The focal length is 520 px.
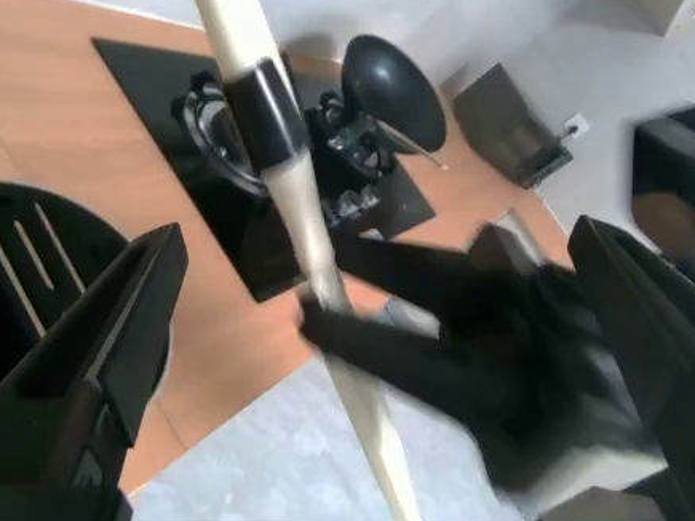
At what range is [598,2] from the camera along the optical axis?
57.27 inches

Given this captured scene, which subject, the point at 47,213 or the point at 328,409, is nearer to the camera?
the point at 47,213

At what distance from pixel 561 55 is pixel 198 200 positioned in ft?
4.206

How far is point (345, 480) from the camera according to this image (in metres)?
1.774

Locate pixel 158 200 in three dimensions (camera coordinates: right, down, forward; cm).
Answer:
(-22.5, -7.2, 61.9)

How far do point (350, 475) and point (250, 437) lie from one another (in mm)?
444

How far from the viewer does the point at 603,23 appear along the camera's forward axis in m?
1.462

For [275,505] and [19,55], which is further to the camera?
[275,505]

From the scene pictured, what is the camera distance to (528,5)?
132.6cm

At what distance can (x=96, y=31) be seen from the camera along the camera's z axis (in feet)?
2.225

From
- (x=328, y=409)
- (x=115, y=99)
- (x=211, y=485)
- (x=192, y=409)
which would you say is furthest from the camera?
(x=328, y=409)

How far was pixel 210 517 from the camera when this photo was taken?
1340 millimetres

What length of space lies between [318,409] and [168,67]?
1.376 m

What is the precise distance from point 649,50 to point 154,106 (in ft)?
4.535

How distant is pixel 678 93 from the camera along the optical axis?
1442 millimetres

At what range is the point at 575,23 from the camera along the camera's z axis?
4.845 feet

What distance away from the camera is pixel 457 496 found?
6.902 feet

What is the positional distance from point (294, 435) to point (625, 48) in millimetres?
1528

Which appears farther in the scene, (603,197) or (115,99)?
(603,197)

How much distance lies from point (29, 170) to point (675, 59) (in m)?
1.565

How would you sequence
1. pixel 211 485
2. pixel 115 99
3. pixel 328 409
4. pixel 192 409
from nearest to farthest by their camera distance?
1. pixel 192 409
2. pixel 115 99
3. pixel 211 485
4. pixel 328 409

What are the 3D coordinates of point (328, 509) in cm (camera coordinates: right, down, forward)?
(-6.0, 79.5, 165.7)

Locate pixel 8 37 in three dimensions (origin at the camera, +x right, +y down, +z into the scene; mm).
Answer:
(-390, -257, 588)
